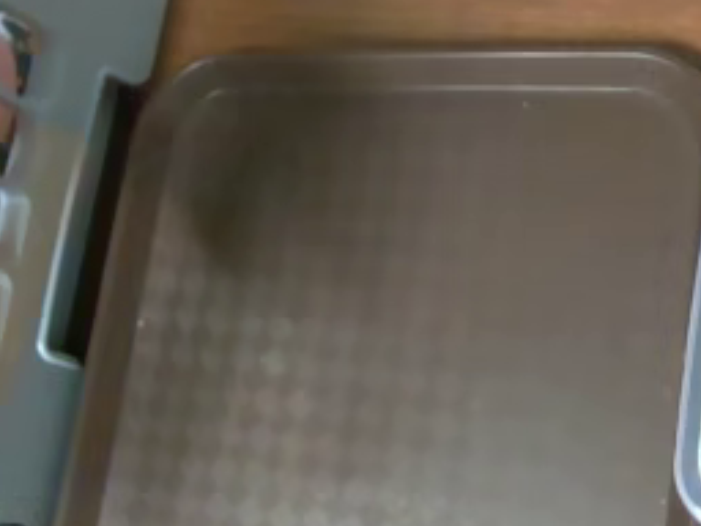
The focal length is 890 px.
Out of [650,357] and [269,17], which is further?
[269,17]

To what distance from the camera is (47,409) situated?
456mm

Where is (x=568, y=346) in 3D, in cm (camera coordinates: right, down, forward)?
(9.3, 3.5, 36.8)

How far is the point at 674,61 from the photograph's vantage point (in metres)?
0.37

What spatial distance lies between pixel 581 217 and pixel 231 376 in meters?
0.18

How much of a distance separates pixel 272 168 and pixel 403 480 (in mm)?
168

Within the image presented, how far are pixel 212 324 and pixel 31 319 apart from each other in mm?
84

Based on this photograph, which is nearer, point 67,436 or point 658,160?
point 658,160

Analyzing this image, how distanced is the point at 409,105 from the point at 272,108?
2.94 inches

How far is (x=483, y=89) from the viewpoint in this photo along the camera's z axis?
0.41 m

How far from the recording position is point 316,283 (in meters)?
0.43

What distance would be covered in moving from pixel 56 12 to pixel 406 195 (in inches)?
7.39

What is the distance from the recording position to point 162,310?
0.46 meters

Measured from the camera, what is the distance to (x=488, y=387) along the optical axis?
380 millimetres

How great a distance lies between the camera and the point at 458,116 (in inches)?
16.29

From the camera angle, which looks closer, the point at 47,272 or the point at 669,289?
the point at 669,289

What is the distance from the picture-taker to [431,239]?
0.41 m

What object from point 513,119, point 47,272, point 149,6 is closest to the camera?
point 513,119

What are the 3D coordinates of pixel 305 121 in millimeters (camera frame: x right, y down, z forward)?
(-21, -70, 450)

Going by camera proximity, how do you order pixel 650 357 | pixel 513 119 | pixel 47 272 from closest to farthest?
pixel 650 357 < pixel 513 119 < pixel 47 272

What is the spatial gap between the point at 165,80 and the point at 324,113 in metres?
0.10

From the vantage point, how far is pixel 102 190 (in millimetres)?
482

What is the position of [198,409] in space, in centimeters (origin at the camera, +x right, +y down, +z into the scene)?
(-7.1, 7.1, 44.0)
